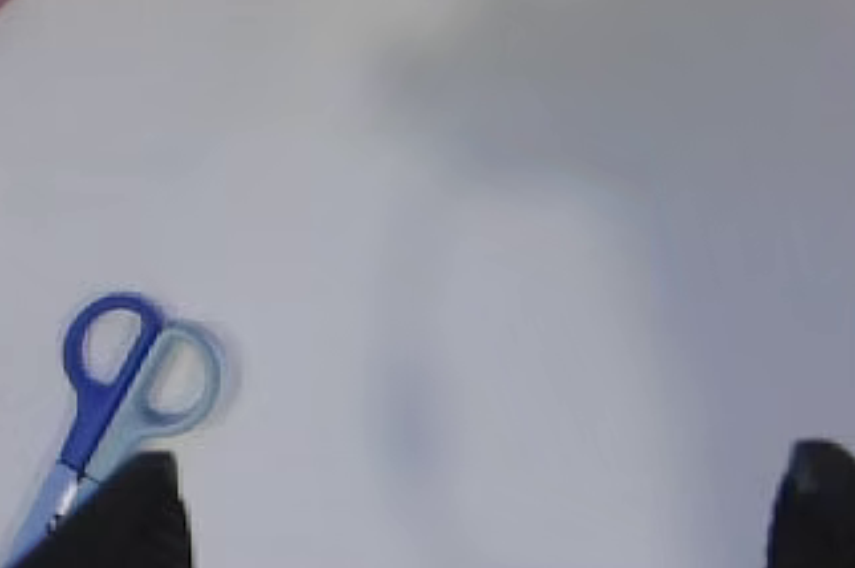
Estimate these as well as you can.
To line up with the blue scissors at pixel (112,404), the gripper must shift left.
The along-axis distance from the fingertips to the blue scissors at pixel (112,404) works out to 24.9 cm.
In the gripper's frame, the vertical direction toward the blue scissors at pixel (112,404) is down.
